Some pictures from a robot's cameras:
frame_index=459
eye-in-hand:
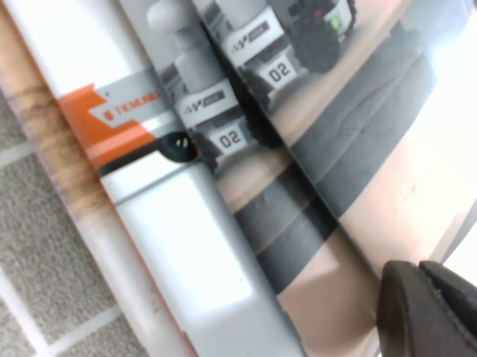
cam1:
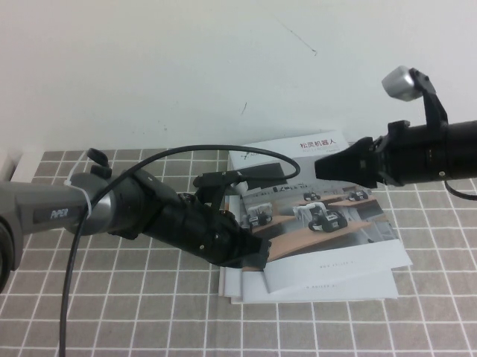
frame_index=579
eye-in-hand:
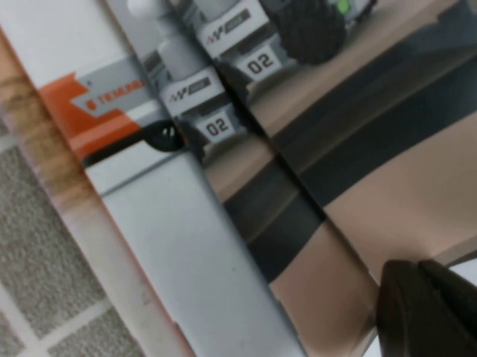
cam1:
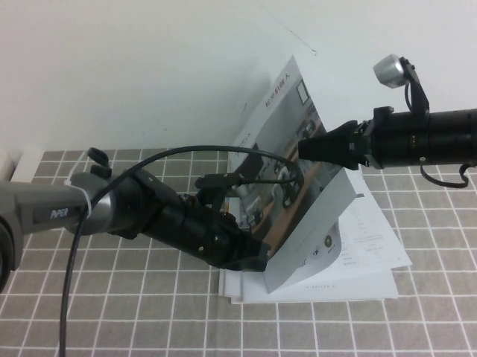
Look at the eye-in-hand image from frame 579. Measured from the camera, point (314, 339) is 115 mm away.
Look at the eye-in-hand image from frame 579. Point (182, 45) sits 100 mm from the camera.
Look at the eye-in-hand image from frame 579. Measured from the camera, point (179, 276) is 99 mm away.
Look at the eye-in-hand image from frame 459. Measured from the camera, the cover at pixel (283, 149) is 114 mm away.
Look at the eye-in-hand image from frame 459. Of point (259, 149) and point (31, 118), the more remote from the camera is point (259, 149).
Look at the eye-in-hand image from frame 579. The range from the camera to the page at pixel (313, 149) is 115 mm.
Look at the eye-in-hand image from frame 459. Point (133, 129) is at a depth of 96 mm.
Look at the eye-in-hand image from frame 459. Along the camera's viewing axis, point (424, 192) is 130 mm out.
